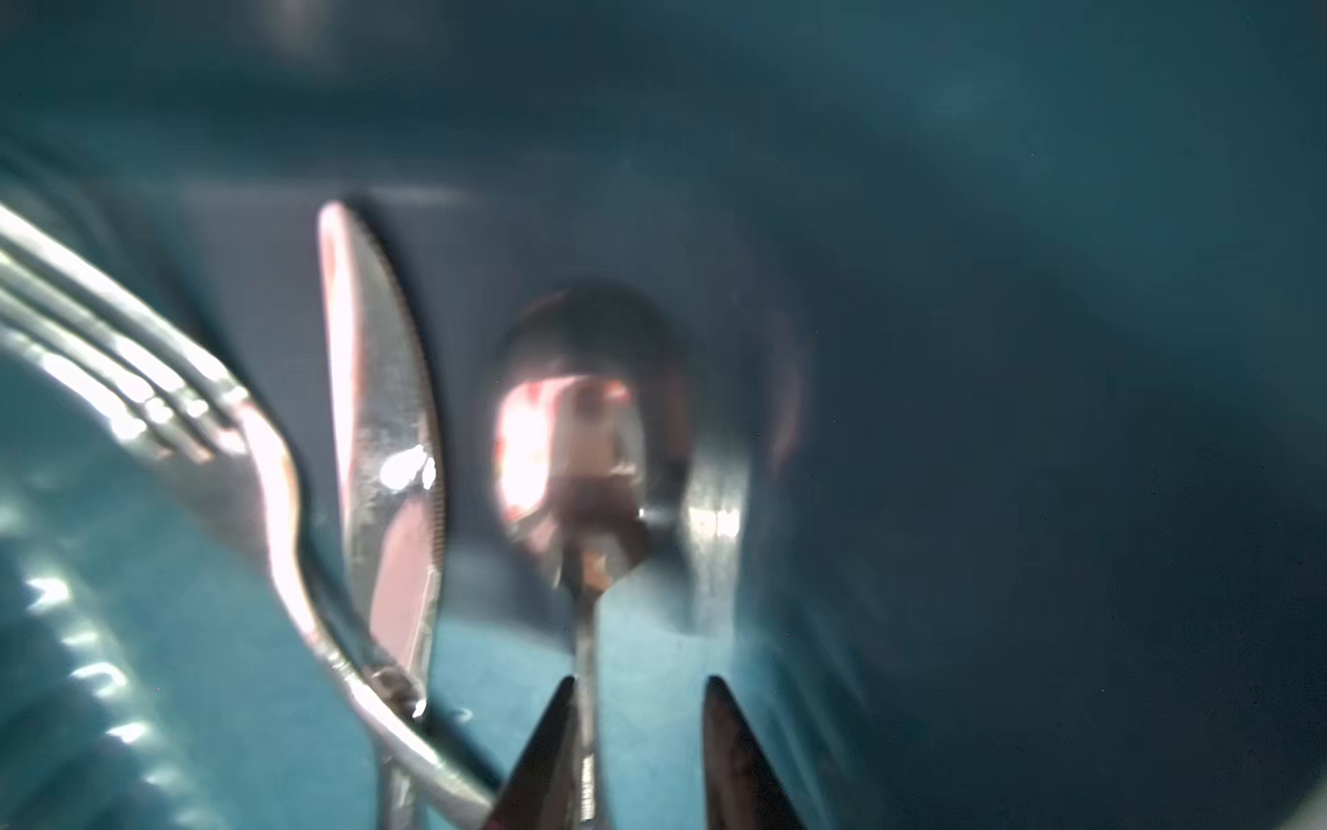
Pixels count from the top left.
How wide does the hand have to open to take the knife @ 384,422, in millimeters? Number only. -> 18
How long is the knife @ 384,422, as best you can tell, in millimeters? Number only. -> 96
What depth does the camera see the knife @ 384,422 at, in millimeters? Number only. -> 81
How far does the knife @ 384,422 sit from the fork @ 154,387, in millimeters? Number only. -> 35
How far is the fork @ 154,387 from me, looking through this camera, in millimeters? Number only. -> 75
